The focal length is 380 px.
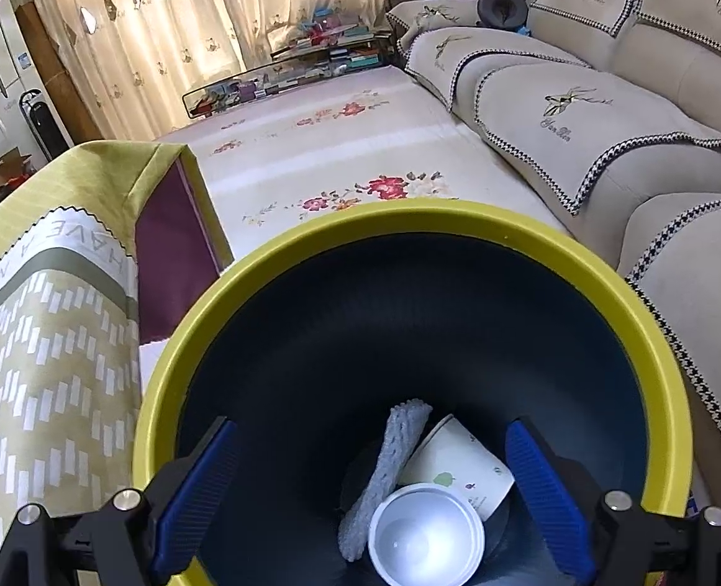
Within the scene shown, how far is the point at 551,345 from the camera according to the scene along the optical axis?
0.189 metres

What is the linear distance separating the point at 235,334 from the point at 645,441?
203 millimetres

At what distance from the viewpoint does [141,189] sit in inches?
13.12

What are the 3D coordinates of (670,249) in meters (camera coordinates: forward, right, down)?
(0.460, 0.493, -0.082)

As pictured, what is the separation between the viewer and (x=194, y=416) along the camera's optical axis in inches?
6.61

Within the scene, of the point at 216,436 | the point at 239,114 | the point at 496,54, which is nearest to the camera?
the point at 216,436

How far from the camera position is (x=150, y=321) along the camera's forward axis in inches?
18.12

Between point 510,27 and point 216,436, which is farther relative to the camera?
point 510,27

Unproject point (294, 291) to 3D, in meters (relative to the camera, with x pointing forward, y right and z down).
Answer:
(0.213, -0.037, -0.001)

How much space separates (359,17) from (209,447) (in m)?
2.783

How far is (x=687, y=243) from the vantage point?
433mm

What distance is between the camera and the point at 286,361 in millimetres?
220

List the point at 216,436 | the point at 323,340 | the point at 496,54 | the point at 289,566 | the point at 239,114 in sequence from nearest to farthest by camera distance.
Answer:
1. the point at 216,436
2. the point at 289,566
3. the point at 323,340
4. the point at 496,54
5. the point at 239,114

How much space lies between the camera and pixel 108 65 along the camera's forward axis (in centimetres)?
185.3

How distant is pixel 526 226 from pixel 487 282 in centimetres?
4.0

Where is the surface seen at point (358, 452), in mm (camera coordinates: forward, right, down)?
(250, -2, 111)

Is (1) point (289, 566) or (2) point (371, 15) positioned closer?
(1) point (289, 566)

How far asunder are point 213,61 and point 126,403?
109.01 inches

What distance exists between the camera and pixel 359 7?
2.048 meters

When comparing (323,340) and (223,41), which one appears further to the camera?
(223,41)

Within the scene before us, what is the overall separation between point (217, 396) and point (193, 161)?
0.329 metres

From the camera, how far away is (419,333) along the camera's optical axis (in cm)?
23.4

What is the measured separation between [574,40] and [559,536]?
174.6 centimetres
